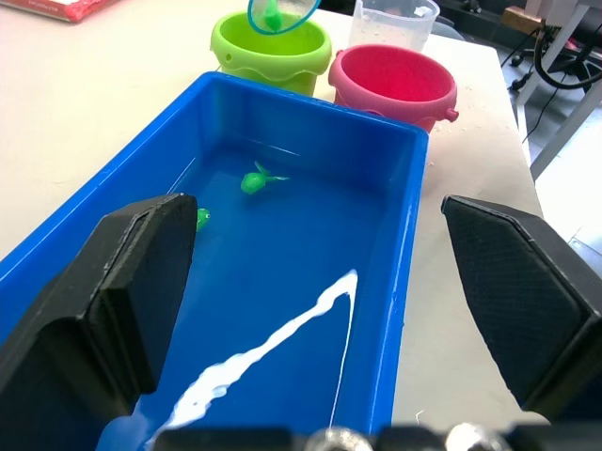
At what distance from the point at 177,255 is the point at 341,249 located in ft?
0.644

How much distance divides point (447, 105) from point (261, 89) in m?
0.151

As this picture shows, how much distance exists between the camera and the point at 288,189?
307mm

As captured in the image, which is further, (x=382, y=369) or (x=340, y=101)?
(x=340, y=101)

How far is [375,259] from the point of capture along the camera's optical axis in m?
0.254

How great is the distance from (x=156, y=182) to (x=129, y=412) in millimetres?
212

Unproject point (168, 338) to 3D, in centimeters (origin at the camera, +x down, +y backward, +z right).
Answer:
(2.4, -7.8, -2.8)

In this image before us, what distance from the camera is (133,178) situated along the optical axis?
0.228 meters

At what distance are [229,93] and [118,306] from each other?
273 mm

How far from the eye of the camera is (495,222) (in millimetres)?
76

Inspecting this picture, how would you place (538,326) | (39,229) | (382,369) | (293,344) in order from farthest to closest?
(293,344) > (39,229) > (382,369) > (538,326)

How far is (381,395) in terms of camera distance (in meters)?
0.120

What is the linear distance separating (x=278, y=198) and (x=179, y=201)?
0.704 feet

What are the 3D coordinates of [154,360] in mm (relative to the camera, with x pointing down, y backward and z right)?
(25, -69, -27)

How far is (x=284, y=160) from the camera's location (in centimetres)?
32.4

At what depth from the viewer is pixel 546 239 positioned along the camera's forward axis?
6.7 cm

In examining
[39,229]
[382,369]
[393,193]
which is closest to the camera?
[382,369]

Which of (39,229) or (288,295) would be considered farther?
(288,295)

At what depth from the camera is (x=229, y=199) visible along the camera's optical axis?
0.292 m

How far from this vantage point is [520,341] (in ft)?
0.224

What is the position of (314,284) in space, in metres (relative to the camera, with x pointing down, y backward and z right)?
(0.038, -0.244, 0.010)

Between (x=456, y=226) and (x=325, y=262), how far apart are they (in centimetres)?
16.7

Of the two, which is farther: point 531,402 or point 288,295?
point 288,295
